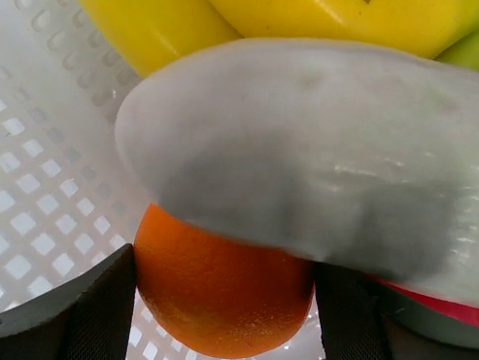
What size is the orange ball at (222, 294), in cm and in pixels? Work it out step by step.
Physical size ≈ 6.7 cm
Edge pixels: (136, 264), (302, 323)
Size in the image = √((302 - 136)² + (323 - 264)²) = 176 px
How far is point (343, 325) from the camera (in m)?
0.116
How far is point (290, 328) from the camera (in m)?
0.138
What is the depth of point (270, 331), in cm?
13.5
